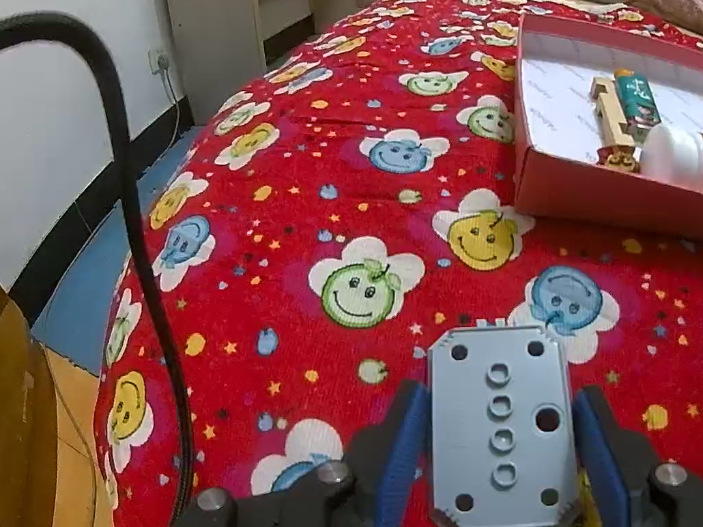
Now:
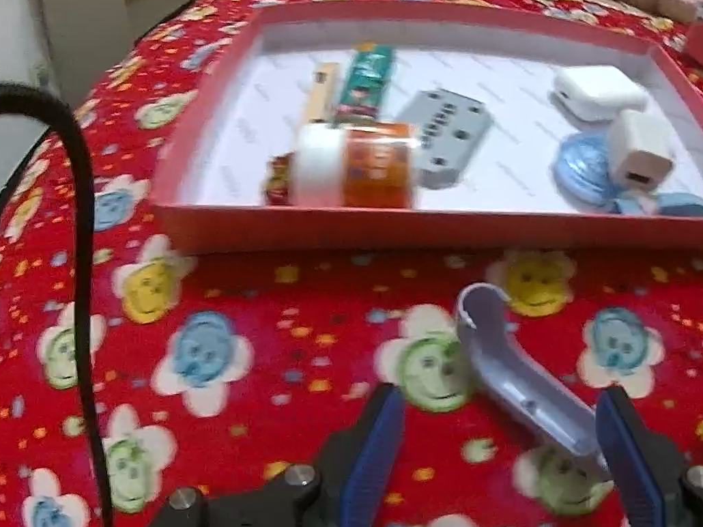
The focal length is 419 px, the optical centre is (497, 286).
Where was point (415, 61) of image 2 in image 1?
[661, 93]
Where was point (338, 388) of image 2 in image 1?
[700, 343]
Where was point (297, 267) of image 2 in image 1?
[638, 243]
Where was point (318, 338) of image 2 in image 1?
[674, 302]
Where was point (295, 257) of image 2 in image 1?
[633, 234]
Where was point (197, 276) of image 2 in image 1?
[537, 234]
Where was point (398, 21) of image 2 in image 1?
[639, 54]
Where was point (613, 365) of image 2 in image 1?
out of view
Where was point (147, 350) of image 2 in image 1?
[491, 295]
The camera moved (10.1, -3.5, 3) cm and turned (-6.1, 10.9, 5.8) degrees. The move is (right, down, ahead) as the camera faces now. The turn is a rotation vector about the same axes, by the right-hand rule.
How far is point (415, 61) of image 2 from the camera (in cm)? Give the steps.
Same point in image 1: (661, 93)
Lens distortion: too large to triangulate
Depth by eye ≈ 22.8 cm
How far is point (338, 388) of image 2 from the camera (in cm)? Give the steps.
Same point in image 1: (700, 343)
Lens distortion: too large to triangulate
Depth by eye ≈ 13.0 cm
